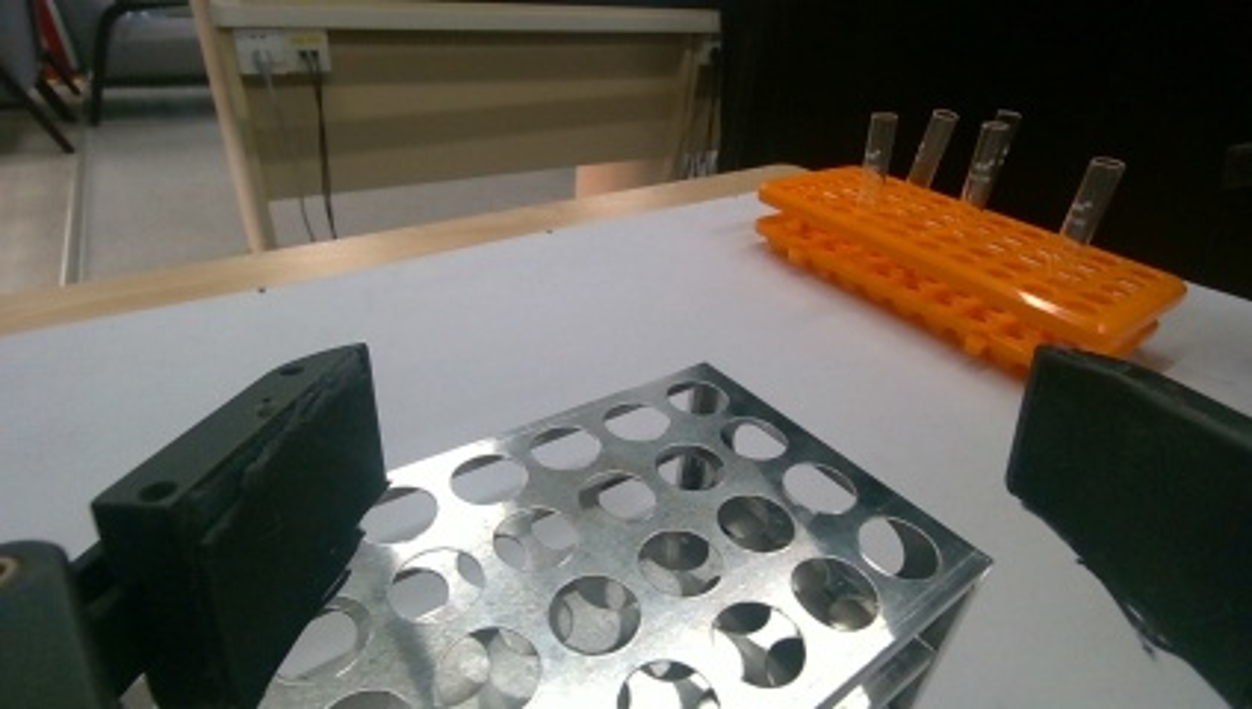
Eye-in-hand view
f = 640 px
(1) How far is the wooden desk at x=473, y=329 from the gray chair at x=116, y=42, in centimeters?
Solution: 393.0 centimetres
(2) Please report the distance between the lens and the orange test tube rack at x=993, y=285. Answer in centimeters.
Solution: 35.4 centimetres
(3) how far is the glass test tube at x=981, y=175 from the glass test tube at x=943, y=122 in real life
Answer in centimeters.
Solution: 4.1 centimetres
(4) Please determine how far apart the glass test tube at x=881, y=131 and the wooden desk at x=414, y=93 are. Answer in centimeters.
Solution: 134.5 centimetres
